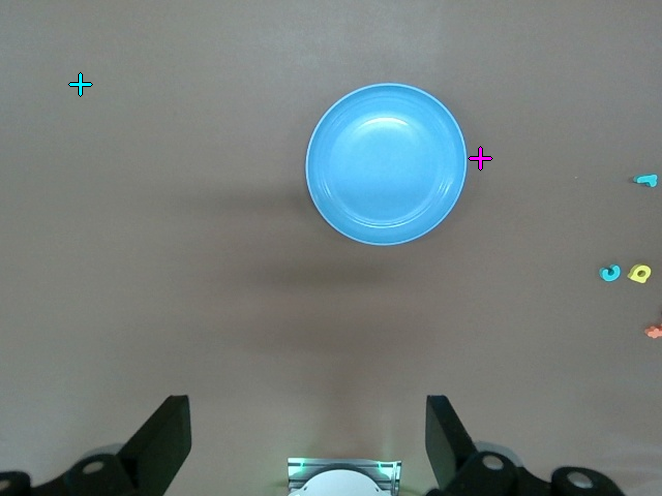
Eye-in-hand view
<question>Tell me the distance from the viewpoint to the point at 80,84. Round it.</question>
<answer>Estimated at 48 cm.</answer>
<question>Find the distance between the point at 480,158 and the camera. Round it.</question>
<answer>Estimated at 51 cm.</answer>
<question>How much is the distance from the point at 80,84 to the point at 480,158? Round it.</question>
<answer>approx 50 cm</answer>
